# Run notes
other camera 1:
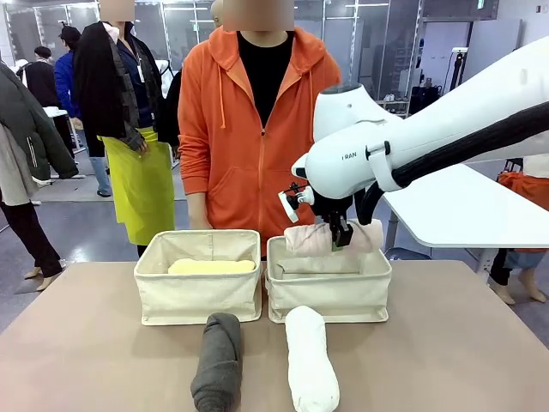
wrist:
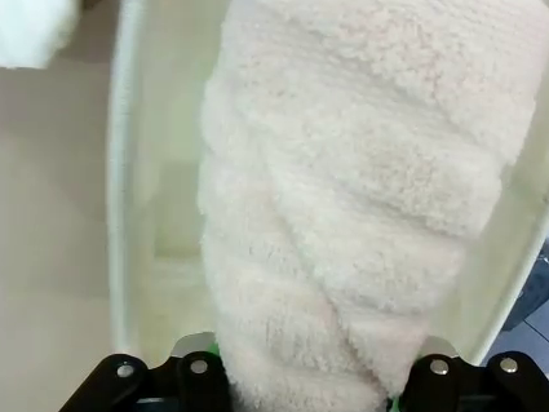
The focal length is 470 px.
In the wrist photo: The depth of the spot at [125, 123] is 15.4 centimetres.
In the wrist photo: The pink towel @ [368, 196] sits 8.3 centimetres from the camera.
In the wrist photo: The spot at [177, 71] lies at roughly 26.3 centimetres from the camera.
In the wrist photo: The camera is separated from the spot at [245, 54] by 8.4 centimetres.
